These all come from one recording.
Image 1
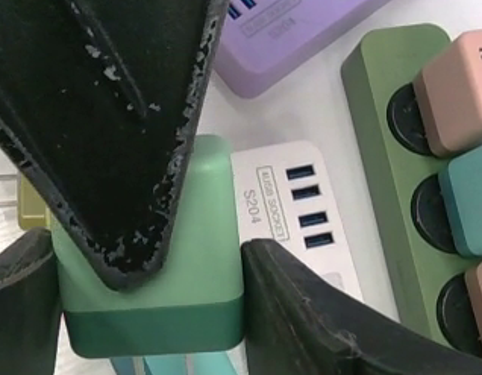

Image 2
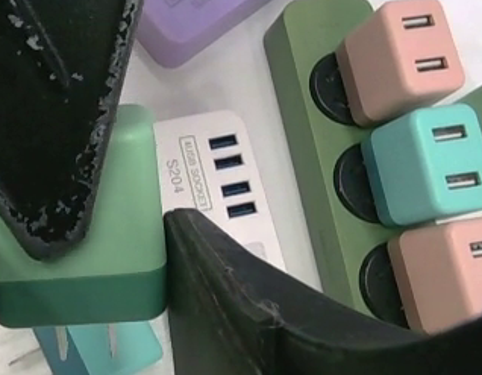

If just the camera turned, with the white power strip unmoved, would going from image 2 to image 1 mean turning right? no
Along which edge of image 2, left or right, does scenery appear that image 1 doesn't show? right
